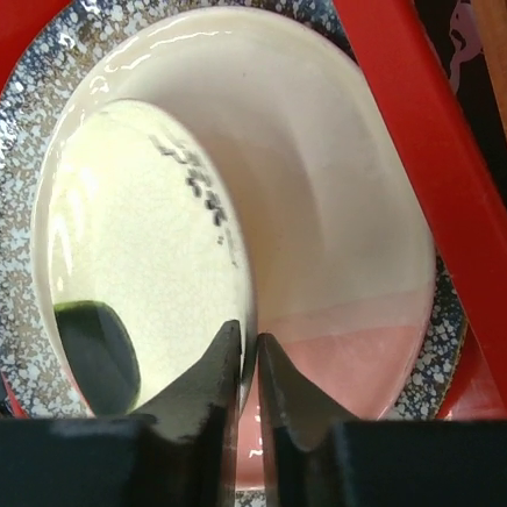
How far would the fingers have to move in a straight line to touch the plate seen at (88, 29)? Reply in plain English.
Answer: Straight-line range from the fingertips to the plate seen at (88, 29): 184 mm.
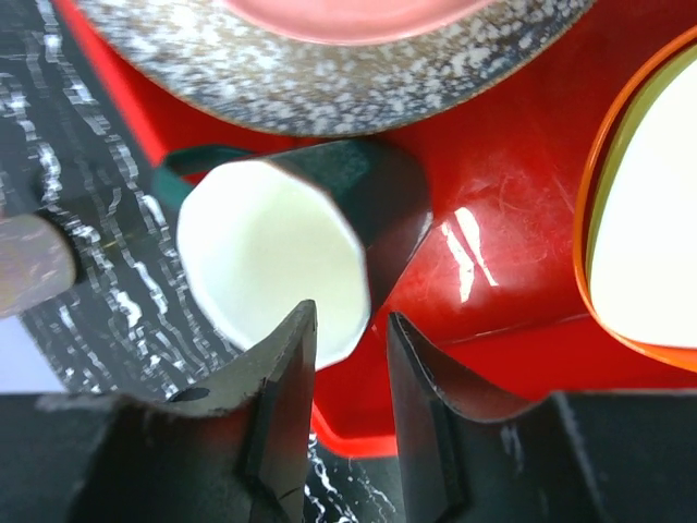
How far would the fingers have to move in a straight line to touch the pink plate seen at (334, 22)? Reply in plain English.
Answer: Straight-line range from the fingertips to the pink plate seen at (334, 22): 120 mm.
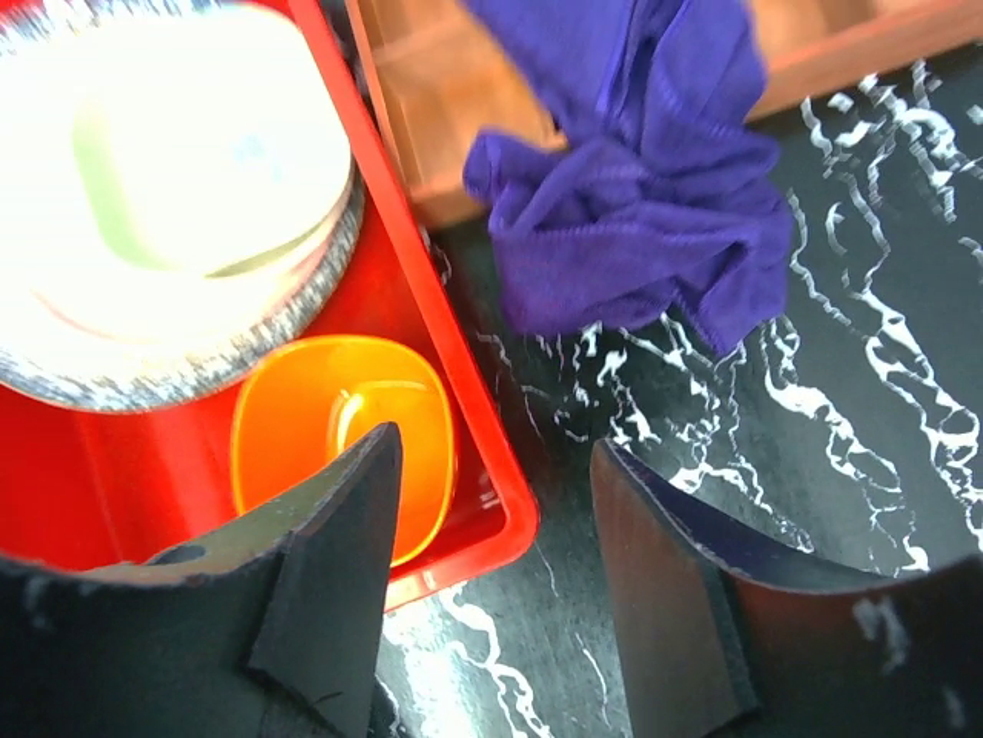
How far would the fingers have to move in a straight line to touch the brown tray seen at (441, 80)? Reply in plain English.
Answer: Straight-line range from the fingertips to the brown tray seen at (441, 80): 302 mm.
